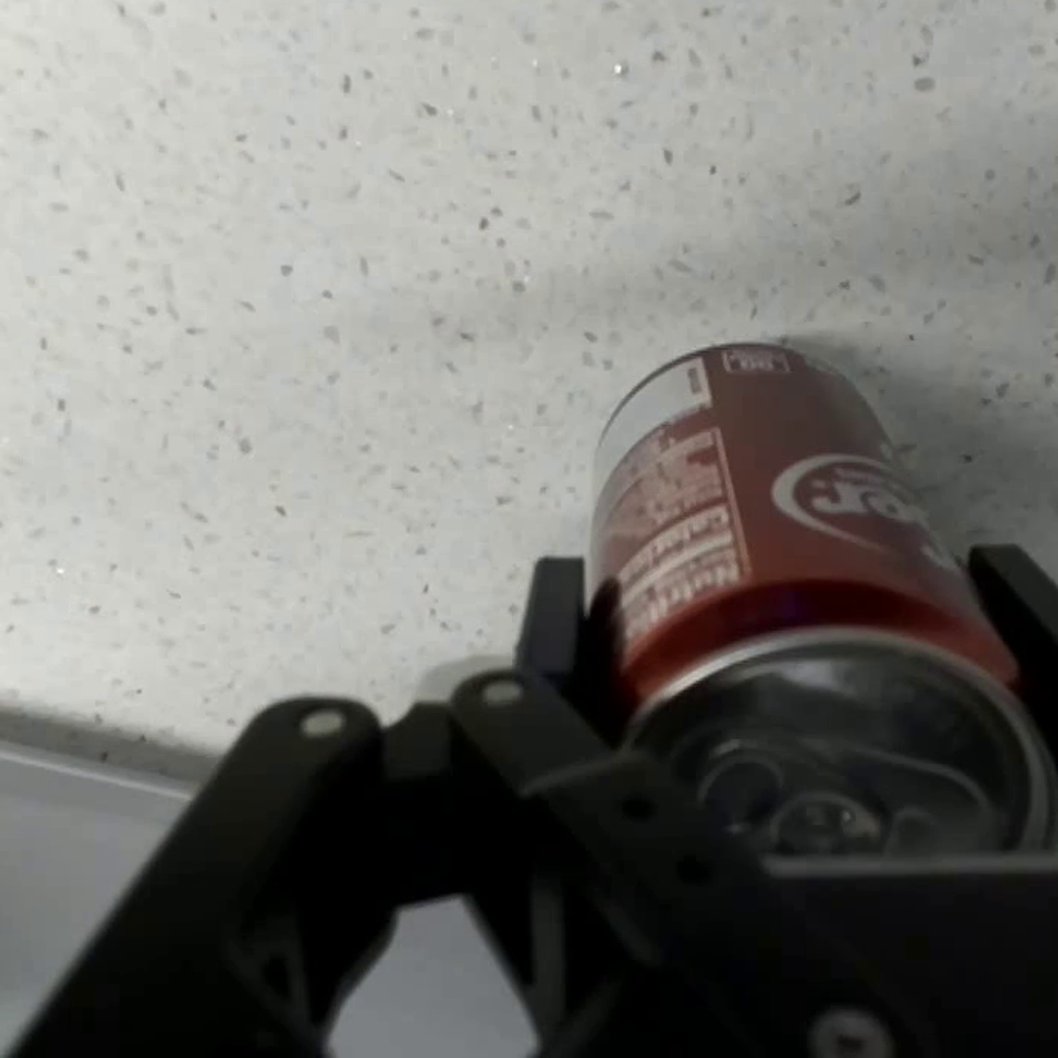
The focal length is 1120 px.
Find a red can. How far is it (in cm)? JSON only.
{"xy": [816, 669], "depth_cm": 13.0}
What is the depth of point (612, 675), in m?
0.138
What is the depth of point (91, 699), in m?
0.279
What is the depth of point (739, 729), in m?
0.133
